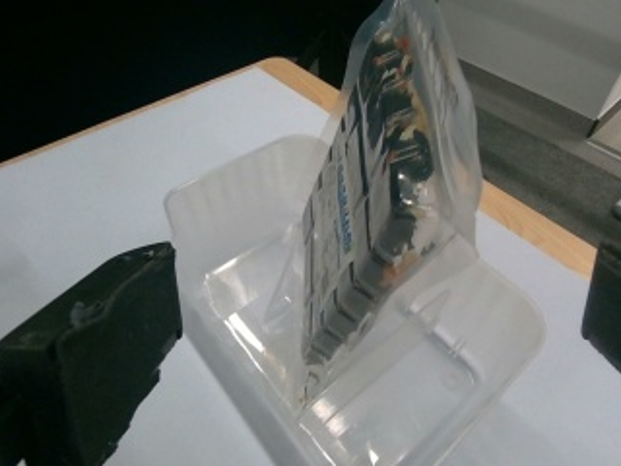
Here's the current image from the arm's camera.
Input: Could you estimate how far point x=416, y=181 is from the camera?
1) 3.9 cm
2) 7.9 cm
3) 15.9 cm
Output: 3) 15.9 cm
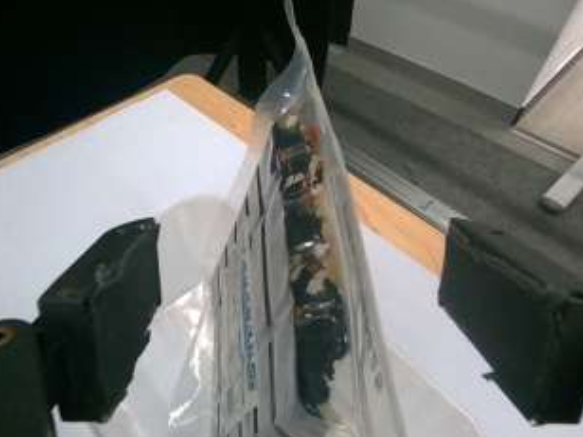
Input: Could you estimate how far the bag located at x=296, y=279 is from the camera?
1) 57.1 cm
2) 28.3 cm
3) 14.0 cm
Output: 3) 14.0 cm
